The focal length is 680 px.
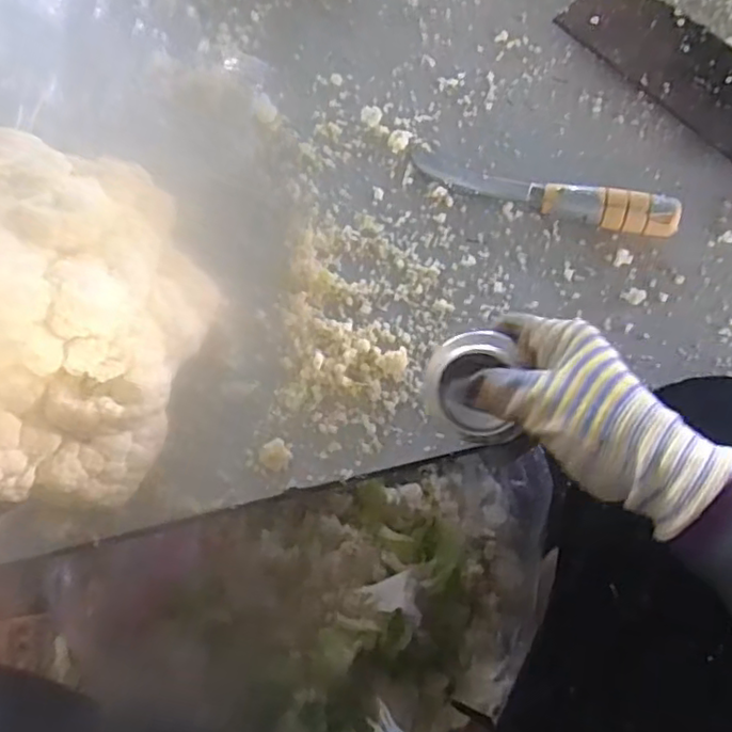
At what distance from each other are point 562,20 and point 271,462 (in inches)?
14.87

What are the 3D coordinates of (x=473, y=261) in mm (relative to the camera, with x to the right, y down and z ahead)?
(70, -68, 444)

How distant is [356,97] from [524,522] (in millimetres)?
413

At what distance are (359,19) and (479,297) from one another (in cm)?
23.4

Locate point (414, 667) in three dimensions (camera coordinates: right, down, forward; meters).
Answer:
(0.043, 0.266, 0.599)

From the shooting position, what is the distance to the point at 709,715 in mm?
344

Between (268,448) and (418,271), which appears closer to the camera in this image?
(268,448)

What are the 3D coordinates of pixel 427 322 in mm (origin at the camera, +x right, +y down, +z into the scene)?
(39, -27, 431)

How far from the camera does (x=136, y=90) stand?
452mm

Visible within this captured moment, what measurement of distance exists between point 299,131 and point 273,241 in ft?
0.28

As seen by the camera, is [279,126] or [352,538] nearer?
[279,126]

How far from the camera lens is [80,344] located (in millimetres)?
308

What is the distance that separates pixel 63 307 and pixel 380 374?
0.618 feet

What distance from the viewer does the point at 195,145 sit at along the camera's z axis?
45.4 cm

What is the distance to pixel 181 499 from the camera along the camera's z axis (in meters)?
0.39

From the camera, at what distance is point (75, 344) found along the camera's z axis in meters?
0.31

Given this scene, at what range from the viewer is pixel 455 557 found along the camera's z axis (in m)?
0.64

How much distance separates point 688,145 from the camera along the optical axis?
1.546ft

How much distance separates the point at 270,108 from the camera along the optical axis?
0.47 meters

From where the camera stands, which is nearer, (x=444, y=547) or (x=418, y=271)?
(x=418, y=271)

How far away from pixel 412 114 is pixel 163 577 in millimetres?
451

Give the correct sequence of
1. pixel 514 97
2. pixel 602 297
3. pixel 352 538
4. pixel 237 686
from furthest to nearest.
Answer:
pixel 352 538
pixel 237 686
pixel 514 97
pixel 602 297

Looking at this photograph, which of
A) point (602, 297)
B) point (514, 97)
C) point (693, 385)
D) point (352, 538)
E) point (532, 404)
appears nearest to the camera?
point (532, 404)
